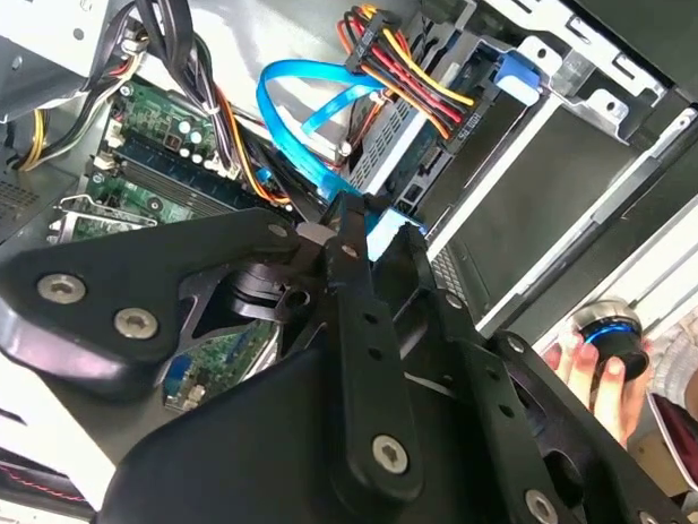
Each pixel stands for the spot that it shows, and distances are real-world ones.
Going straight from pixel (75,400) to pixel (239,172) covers 265 mm.
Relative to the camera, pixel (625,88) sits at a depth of 158 mm.
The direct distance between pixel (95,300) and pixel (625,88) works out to 177 mm.
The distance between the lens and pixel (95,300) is 67 mm.
